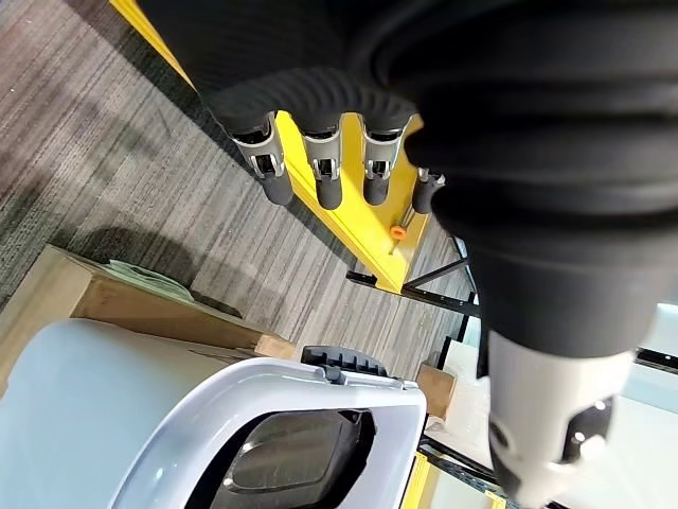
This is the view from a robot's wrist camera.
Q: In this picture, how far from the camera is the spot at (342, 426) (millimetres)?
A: It's 385 millimetres away.
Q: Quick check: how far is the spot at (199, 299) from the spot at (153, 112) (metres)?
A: 0.322 metres or so.
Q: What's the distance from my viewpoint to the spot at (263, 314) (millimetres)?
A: I'd estimate 764 millimetres.
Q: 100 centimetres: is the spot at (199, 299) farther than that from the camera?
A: no
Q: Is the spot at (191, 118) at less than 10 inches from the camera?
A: no
